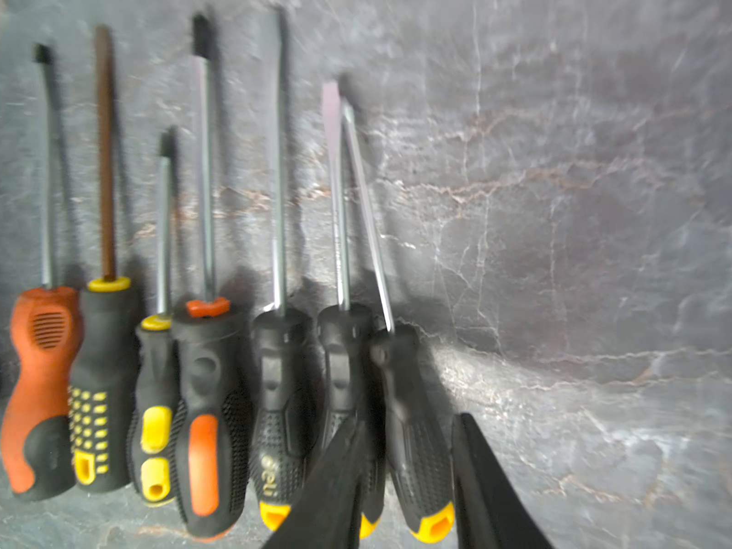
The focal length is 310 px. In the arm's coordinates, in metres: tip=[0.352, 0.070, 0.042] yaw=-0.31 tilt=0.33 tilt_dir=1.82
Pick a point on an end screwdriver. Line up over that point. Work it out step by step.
End screwdriver: pixel (400, 371)
Spot straight below the gripper: (416, 403)
Gap right in the image ≈ -0.006 m
Gap up in the image ≈ 0.012 m
Image right, in the arm's axes = (cos(yaw), sin(yaw)) = (cos(-0.31), sin(-0.31)) = (0.952, -0.305)
Image up, in the arm's axes = (-sin(yaw), cos(yaw)) = (0.305, 0.952)
Move = gap right × image right + gap up × image up = -0.006 × (0.952, -0.305) + 0.012 × (0.305, 0.952) = (-0.002, 0.013) m
New position = tip + move = (0.352, 0.070) + (-0.002, 0.013) = (0.350, 0.083) m
Distance to move = √((-0.002)² + 0.013²) = 0.013 m
Lined up before the move (within 0.02 m)? 0.013 < 0.02, so yes
